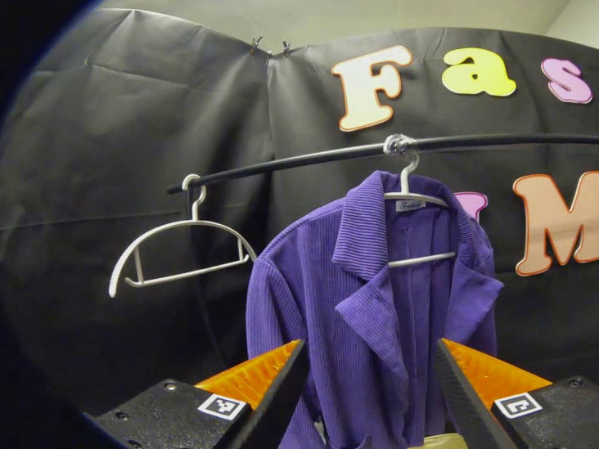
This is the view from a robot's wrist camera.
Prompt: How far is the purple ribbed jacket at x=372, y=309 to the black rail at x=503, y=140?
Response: Estimated: 11.8 inches.

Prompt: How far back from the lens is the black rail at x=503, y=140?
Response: The black rail at x=503, y=140 sits about 9.9 inches away.

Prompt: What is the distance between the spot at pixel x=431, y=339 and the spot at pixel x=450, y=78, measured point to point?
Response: Around 29.6 inches.

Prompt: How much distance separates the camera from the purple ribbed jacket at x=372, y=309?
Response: Maybe 8.9 inches.

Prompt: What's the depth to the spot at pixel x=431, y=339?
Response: It's roughly 12.1 inches from the lens.

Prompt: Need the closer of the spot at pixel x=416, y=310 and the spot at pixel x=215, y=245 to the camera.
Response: It looks like the spot at pixel x=416, y=310 is nearer.

